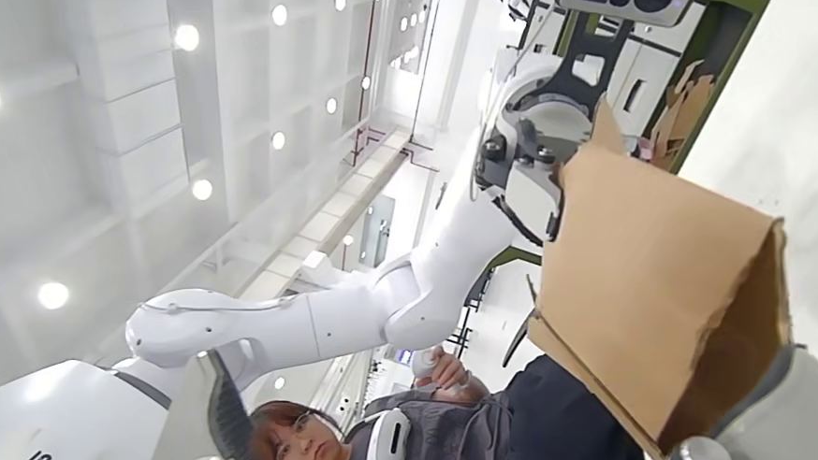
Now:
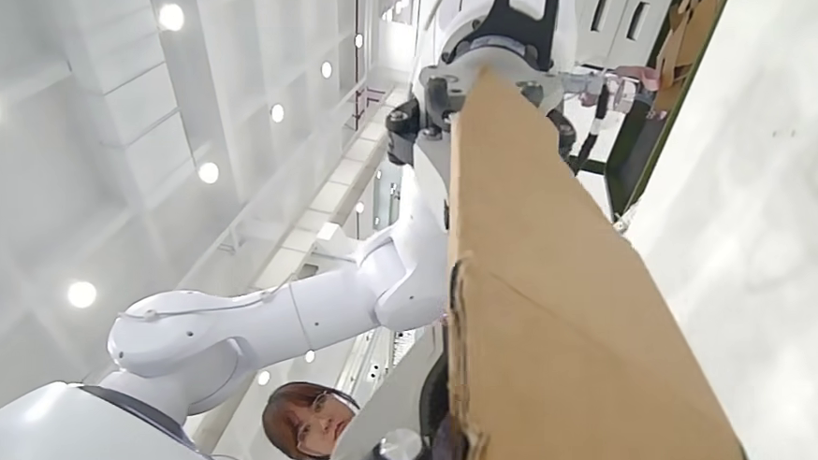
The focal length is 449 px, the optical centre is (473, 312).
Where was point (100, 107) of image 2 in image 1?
[103, 112]
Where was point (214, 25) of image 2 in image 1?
[228, 51]
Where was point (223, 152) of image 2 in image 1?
[219, 172]
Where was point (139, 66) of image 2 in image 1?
[148, 80]
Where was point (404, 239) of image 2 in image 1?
[424, 264]
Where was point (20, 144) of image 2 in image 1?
[15, 138]
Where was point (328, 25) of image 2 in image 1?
[337, 65]
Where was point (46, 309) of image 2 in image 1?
[14, 306]
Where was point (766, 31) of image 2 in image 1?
[759, 114]
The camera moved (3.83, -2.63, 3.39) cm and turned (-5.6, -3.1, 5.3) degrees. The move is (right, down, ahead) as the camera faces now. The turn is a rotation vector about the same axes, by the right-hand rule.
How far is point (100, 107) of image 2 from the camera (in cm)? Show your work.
Same point in image 1: (103, 112)
Lens distortion: too large to triangulate
Depth by eye ≈ 357.8 cm
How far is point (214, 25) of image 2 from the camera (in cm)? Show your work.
Same point in image 1: (228, 51)
Lens distortion: too large to triangulate
Depth by eye ≈ 410.5 cm
